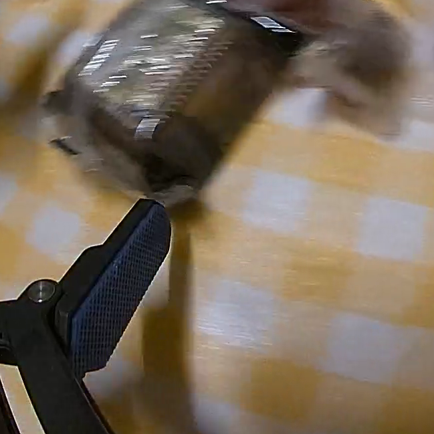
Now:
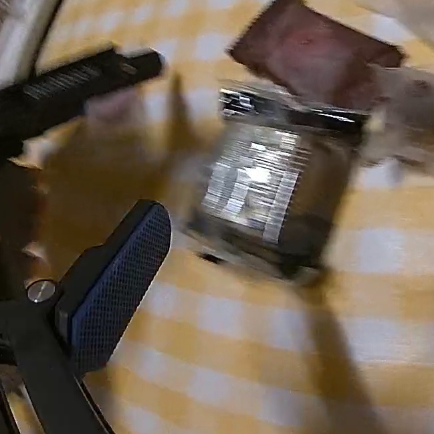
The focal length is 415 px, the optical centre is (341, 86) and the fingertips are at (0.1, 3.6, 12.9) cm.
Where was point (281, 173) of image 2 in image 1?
[183, 60]
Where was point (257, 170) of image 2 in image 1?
[156, 50]
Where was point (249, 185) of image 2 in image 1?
[140, 64]
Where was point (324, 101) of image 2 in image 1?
[262, 9]
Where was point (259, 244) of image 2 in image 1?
[130, 135]
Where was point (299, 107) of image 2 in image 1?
[231, 6]
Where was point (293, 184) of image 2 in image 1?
[193, 76]
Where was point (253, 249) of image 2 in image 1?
[119, 138]
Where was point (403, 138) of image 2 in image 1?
[344, 70]
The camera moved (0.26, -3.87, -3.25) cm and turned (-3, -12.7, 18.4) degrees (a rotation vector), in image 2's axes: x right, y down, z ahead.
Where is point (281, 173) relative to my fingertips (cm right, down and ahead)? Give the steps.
In image 1: (183, 60)
Lens distortion: small
With the camera's turn undone = (183, 60) rotated by (3, 12.7, -18.4) degrees = (277, 75)
Disparity in y = 75 − 173 = -98 px
Pixels from centre = 75 − 86 = -11 px
Depth = (focal length × move down − pixels from centre × move ahead) ÷ disparity = (415 × (-3.87) − (-11) × (-3.25)) ÷ (-98) = (-1606.05 − 35.75) ÷ (-98) = -1641.8 ÷ (-98) = 16.8 cm
Right of the camera = (x − centre x) × depth ÷ focal length = (281 − 341) × 16.8 ÷ 415 = -2.4 cm
Down from the camera = (y − centre y) × depth ÷ focal length = (173 − 86) × 16.8 ÷ 415 = 3.5 cm
From the fingertips = (right, down, depth) − fingertips = (-2.4, 3.5, 16.8) − (0.1, 3.6, 12.9) = (-2.5, -0.1, 3.9) cm
Between the fingers? no
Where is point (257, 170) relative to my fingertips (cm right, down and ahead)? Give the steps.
In image 1: (156, 50)
Lens distortion: significant, but it mostly cancels in the depth
With the camera's turn undone = (156, 50) rotated by (3, 12.7, -18.4) degrees = (251, 74)
Disparity in y = 74 − 170 = -96 px
Pixels from centre = 74 − 86 = -12 px
Depth = (focal length × move down − pixels from centre × move ahead) ÷ disparity = (415 × (-3.87) − (-12) × (-3.25)) ÷ (-96) = (-1606.05 − 39) ÷ (-96) = -1645.05 ÷ (-96) = 17.1 cm
Right of the camera ≈ -3.6 cm
Down from the camera ≈ 3.6 cm
From the fingertips = (right, down, depth) − fingertips = (-3.6, 3.6, 17.1) − (0.1, 3.6, 12.9) = (-3.7, 0.0, 4.2) cm
Between the fingers? no
